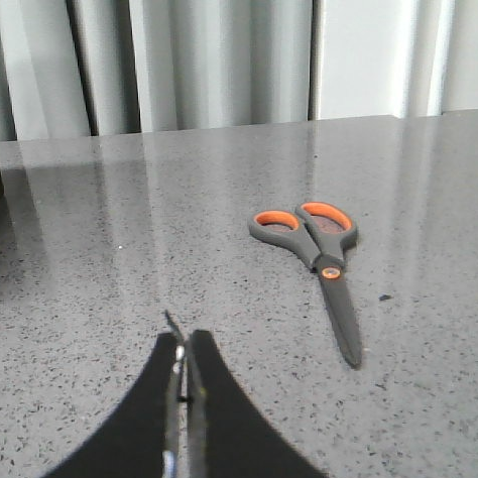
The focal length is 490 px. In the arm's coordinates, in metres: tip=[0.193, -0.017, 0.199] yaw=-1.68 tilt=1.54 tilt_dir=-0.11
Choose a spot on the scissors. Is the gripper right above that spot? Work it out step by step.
Scissors: pixel (323, 264)
Spot straight below the gripper: below the image
Error right in the image ~ 0.079 m
Error up in the image ~ 0.186 m
Image right, in the arm's axes = (cos(yaw), sin(yaw)) = (cos(-1.68), sin(-1.68)) = (-0.109, -0.994)
Image up, in the arm's axes = (-sin(yaw), cos(yaw)) = (0.994, -0.109)
Move = error right * image right + error up * image up = 0.079 * (-0.109, -0.994) + 0.186 * (0.994, -0.109) = (0.176, -0.099) m
New position = tip + move = (0.193, -0.017) + (0.176, -0.099) = (0.369, -0.116) m
Length of the move = sqrt(0.176**2 + (-0.099)**2) = 0.202 m
Lined up (within 0.02 m)? 0.202 >= 0.02, so no
